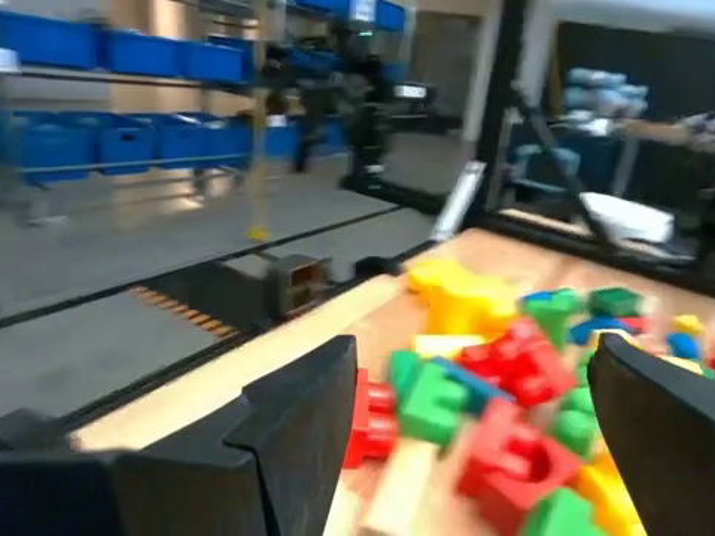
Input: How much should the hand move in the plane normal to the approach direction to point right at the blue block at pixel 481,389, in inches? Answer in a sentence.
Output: The in-plane displacement from the gripper axis to the blue block at pixel 481,389 amounts to 1.0 inches right and 5.8 inches down.
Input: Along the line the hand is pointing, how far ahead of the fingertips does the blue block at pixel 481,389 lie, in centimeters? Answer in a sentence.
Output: Depth-wise, along the approach, the blue block at pixel 481,389 lies in front of the fingers by 20.2 centimeters.
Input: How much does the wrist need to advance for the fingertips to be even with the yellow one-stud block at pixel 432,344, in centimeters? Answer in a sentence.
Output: In the pointing direction, the distance still to close between the jaws and the yellow one-stud block at pixel 432,344 is 25.4 centimeters.
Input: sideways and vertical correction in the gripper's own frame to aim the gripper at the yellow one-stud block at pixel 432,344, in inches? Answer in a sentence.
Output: To line the gripper up with the yellow one-stud block at pixel 432,344 in its own frame, it should move 0.4 inches left and 5.5 inches down.
